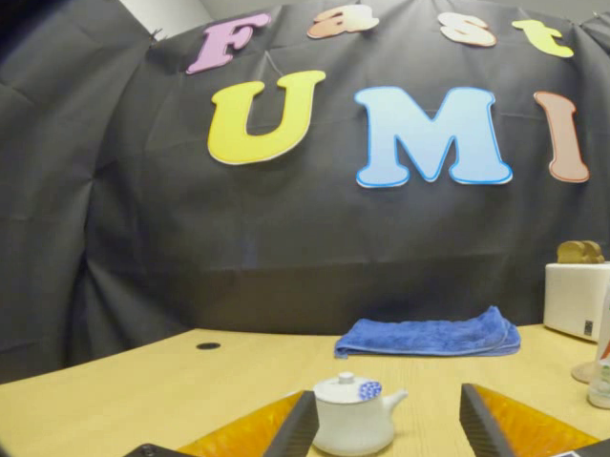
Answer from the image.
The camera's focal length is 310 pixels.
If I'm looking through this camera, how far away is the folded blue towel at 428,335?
508 mm.
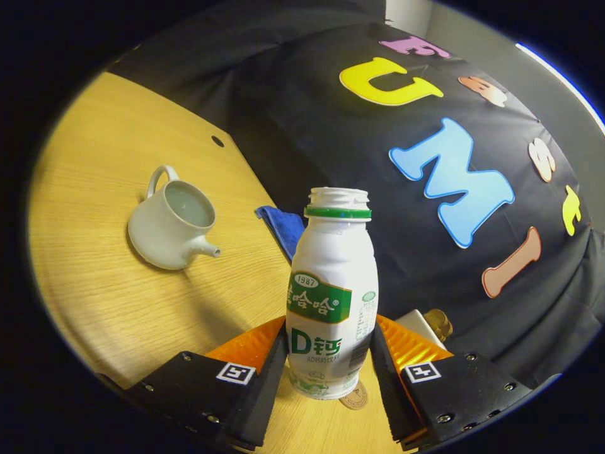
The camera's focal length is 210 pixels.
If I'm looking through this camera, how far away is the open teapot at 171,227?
112 mm.
